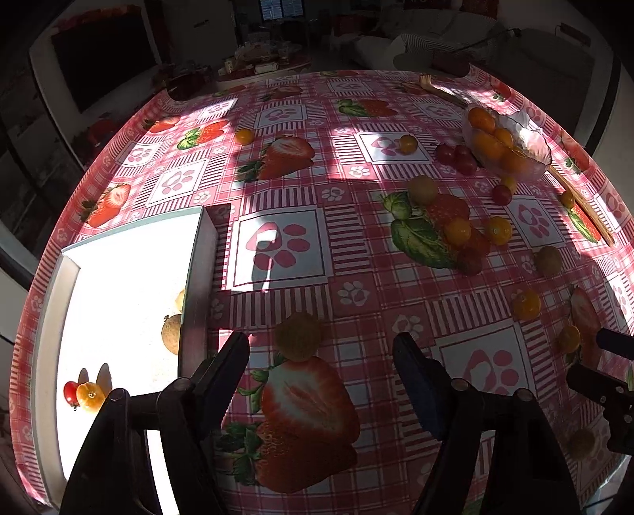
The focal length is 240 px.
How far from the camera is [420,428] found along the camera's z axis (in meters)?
0.107

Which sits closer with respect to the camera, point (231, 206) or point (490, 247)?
point (490, 247)

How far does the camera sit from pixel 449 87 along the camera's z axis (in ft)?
1.225

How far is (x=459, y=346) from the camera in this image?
0.420 feet

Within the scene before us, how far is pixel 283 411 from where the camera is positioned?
0.119m

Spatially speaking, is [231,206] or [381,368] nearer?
[381,368]

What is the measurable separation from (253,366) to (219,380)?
0.059 metres

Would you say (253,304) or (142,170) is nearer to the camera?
(253,304)

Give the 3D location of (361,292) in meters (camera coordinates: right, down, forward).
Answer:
(0.027, 0.014, 0.154)

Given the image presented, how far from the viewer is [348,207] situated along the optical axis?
192 mm

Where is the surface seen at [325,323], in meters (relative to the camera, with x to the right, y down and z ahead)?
(0.004, 0.032, 0.145)

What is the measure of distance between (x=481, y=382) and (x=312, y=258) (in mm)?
141

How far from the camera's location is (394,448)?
103 mm

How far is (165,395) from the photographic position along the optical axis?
0.061m

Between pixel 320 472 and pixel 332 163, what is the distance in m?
0.250

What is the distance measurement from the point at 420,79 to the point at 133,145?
0.561m

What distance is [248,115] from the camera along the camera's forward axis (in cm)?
32.0

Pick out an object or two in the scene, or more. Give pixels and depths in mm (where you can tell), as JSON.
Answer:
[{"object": "red cherry tomato", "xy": [71, 391]}, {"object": "brownish-yellow round fruit", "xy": [298, 336], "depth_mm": 124}, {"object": "orange cherry tomato", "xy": [90, 396]}, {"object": "large white tray", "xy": [71, 269]}, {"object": "table", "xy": [285, 254], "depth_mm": 173}, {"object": "brown round fruit", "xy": [170, 334], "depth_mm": 120}]
